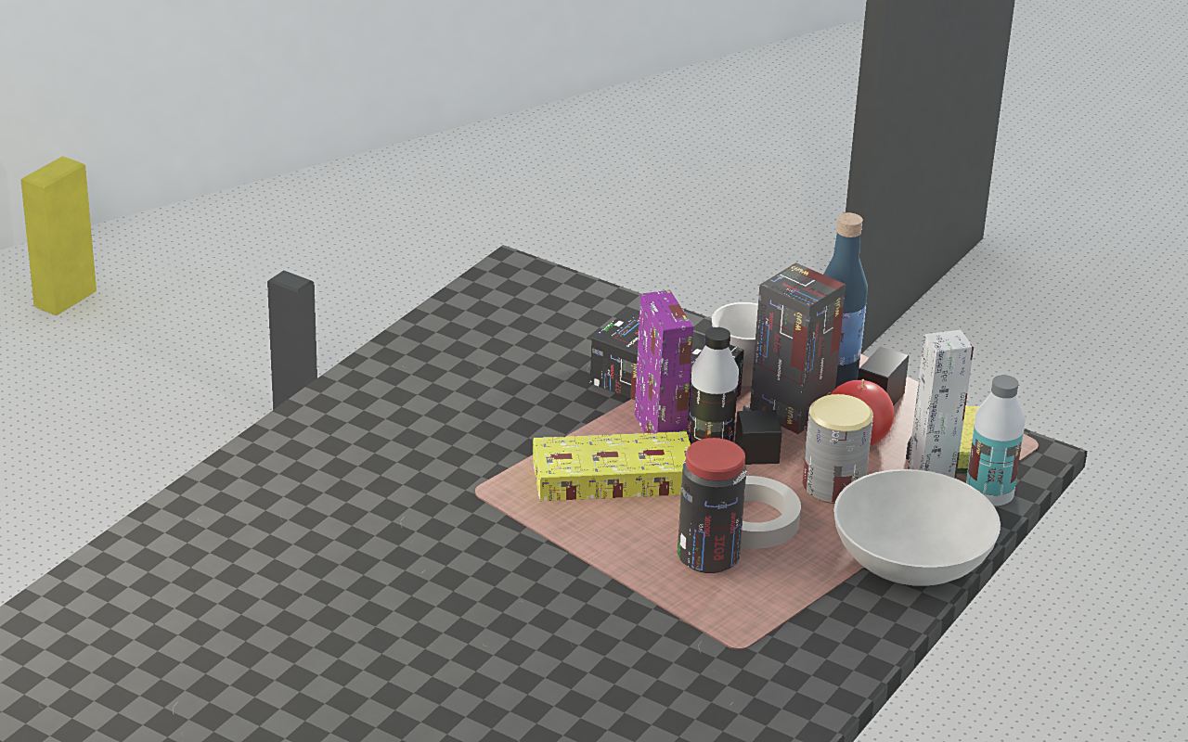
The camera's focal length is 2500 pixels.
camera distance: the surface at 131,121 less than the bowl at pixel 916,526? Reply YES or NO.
NO
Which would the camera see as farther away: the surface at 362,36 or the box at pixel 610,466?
The surface at 362,36
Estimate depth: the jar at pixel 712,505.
2.74 m
